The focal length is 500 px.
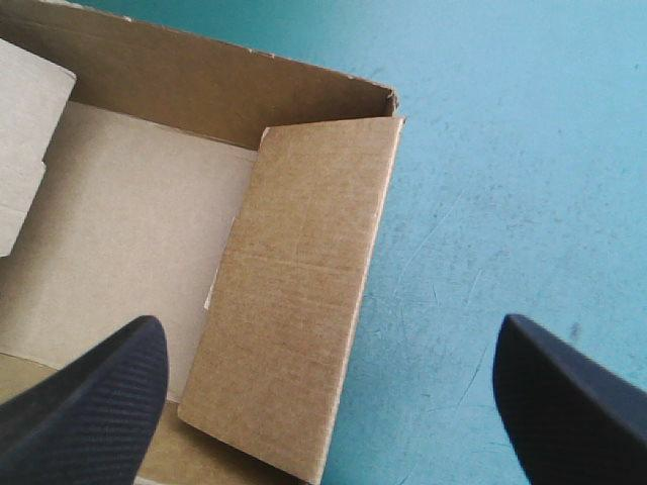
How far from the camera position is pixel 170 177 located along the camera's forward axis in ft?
1.16

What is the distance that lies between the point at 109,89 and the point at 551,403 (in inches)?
12.64

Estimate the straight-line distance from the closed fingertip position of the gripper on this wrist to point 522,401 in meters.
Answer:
0.04

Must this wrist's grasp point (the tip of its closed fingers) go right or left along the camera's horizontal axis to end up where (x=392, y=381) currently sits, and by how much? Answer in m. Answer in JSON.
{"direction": "right", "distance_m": 0.044}

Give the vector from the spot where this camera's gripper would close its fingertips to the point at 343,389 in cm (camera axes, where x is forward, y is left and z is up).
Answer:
(20.1, -1.2, -7.8)

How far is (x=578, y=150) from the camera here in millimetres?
377

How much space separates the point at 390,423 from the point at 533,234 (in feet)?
0.54

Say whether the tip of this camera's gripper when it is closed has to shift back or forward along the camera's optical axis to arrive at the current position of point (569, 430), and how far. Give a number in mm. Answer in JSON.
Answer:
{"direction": "back", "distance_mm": 33}

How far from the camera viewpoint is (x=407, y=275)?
1.138ft

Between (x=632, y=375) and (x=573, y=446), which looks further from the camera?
(x=632, y=375)

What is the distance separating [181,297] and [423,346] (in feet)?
0.54

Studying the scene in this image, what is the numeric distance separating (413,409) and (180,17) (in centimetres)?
33.8

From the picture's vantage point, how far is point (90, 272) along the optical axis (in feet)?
1.10

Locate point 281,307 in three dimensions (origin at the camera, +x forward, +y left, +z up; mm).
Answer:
(241, 20, -43)

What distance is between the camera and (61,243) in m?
0.34

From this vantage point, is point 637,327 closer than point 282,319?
No

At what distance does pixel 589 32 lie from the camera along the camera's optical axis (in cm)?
40.6

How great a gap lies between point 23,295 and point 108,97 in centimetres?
14.2

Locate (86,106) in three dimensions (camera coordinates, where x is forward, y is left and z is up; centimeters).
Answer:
(36.3, 17.0, 8.1)

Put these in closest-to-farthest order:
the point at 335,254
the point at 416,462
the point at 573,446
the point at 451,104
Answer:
the point at 573,446 → the point at 335,254 → the point at 416,462 → the point at 451,104

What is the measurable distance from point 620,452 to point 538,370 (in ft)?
0.09

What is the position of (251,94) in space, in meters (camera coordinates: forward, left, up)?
(0.291, 0.041, 0.073)

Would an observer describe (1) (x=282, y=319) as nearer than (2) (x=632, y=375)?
Yes

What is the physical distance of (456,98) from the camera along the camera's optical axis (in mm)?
387

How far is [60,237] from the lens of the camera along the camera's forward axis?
33.9 centimetres

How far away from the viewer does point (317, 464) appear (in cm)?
19.9

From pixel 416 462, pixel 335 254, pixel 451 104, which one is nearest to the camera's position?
pixel 335 254
